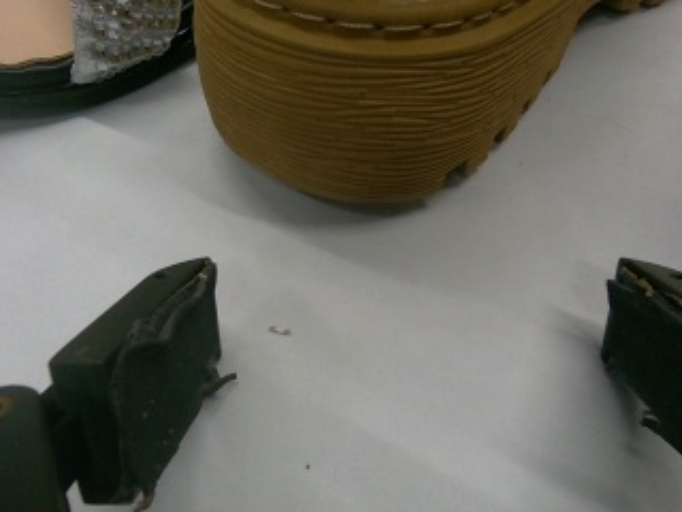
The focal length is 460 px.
> which is nearer, the spot at pixel x=188, y=169 or the spot at pixel x=521, y=485
The spot at pixel x=521, y=485
> I'm trying to figure out if the spot at pixel x=497, y=293 or the spot at pixel x=177, y=35 is closer to the camera. Which?
The spot at pixel x=497, y=293
> How far do you reckon the spot at pixel x=478, y=150 is from the spot at pixel x=521, y=485? Answer in metres.
0.076 m
> How far away does the spot at pixel x=139, y=252 sit from the point where this was shot? Answer in metres.
0.121 m
